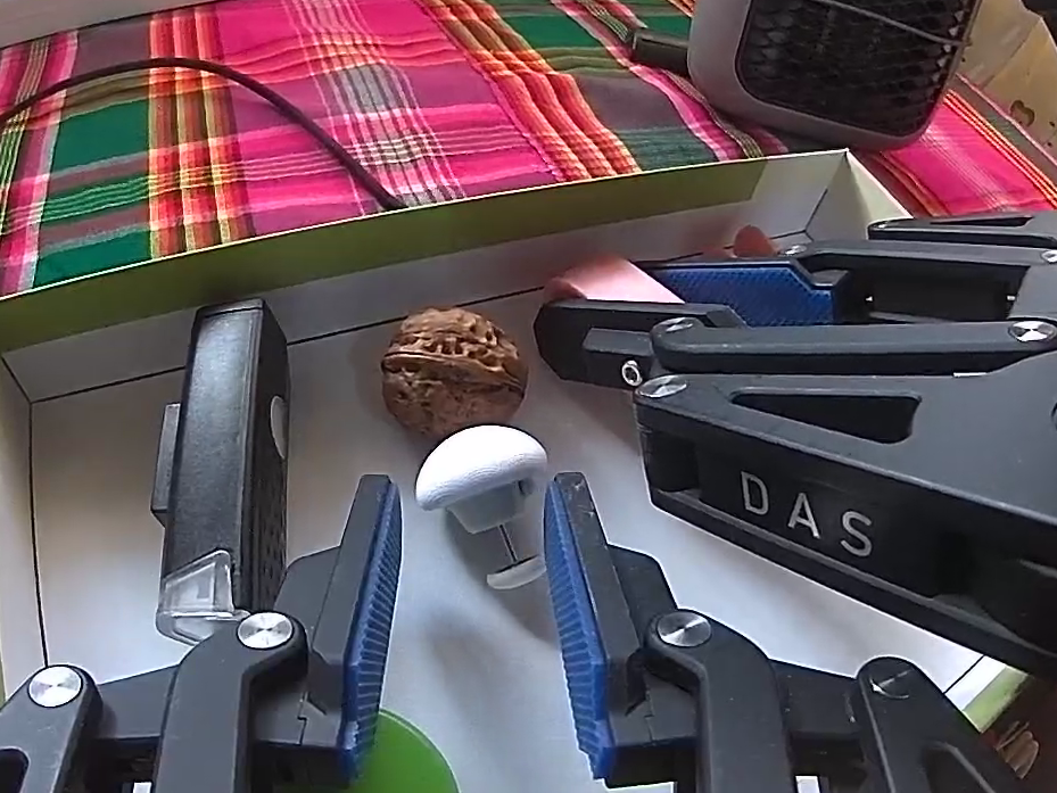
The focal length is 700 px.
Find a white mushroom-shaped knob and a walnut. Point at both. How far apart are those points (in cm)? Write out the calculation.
White mushroom-shaped knob: at (478, 478), depth ~ 12.4 cm
Walnut: at (453, 370), depth ~ 13.8 cm
Gap across the image ~ 1.9 cm
Depth gap = 13.8 - 12.4 = 1.4 cm
Straight-line distance = sqrt(gap across the image**2 + depth gap**2) = sqrt(1.9**2 + 1.4**2) = 2.4 cm
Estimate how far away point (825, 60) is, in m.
0.229
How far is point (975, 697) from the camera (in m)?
0.116
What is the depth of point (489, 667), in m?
0.121
